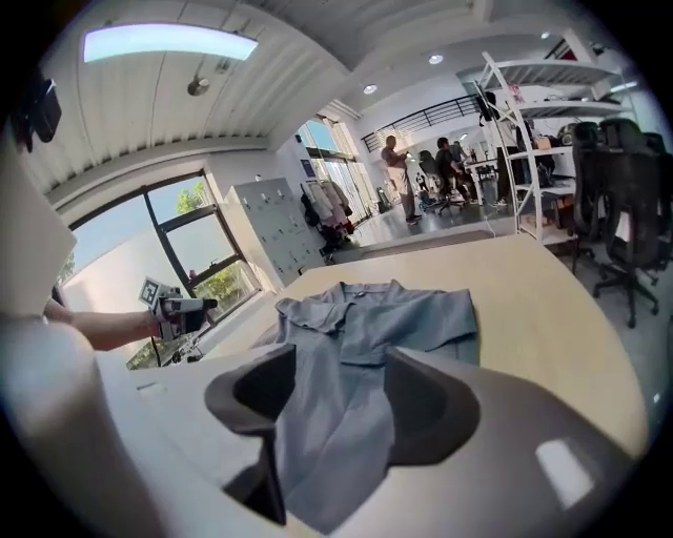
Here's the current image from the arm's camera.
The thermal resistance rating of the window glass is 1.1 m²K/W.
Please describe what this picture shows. A fisheye view shows a grey-blue garment lying on a light-coloured table before a dark gripper, in a bright room with large windows, lockers, shelving, office chairs and several people in the background.
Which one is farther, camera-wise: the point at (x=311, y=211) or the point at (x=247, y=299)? The point at (x=311, y=211).
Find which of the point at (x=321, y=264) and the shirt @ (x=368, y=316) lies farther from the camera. The point at (x=321, y=264).
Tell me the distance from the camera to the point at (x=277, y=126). 211cm.
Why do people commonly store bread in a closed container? A closed container slows the bread from drying out and becoming stale.
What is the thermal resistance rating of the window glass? 1.1 m²K/W
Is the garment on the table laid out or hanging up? The garment is laid out on the table.
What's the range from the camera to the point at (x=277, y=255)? 199cm.
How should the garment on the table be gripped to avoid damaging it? Gently, by pinching the fabric edge.
